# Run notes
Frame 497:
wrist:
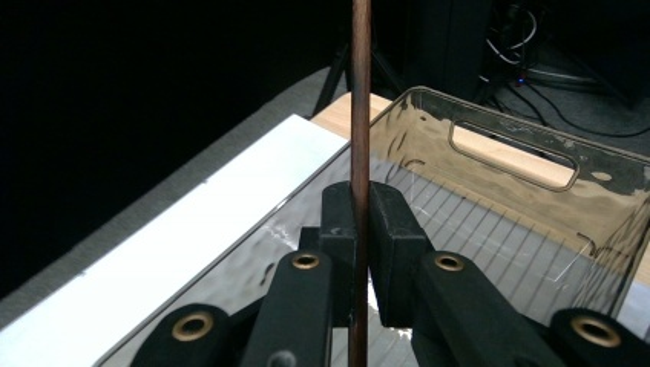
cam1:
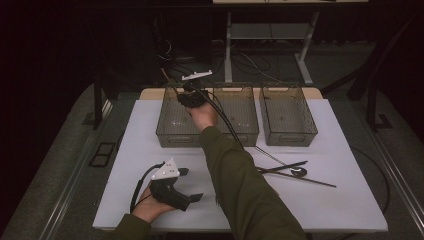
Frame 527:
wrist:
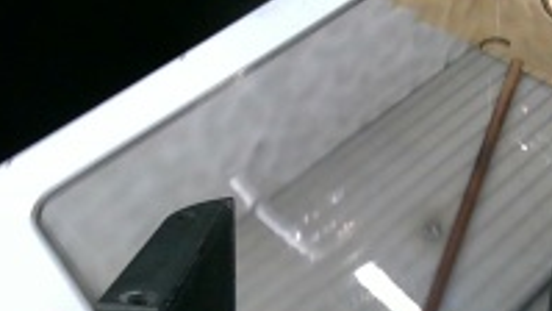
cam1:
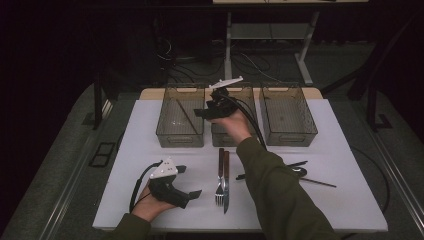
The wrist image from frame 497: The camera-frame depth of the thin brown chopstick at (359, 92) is 9.8 cm.
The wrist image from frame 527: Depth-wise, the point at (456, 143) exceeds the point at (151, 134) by 5.2 cm.
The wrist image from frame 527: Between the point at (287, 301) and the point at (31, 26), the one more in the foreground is the point at (287, 301).
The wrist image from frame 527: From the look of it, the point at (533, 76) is 31.9 cm from the camera.
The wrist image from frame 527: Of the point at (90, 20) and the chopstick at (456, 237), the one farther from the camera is the point at (90, 20).
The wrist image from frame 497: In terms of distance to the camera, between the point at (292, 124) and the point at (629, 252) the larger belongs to the point at (292, 124).
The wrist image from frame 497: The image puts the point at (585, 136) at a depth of 115.8 cm.
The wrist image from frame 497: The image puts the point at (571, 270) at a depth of 21.5 cm.
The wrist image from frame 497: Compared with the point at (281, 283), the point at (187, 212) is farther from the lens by 24.1 cm.
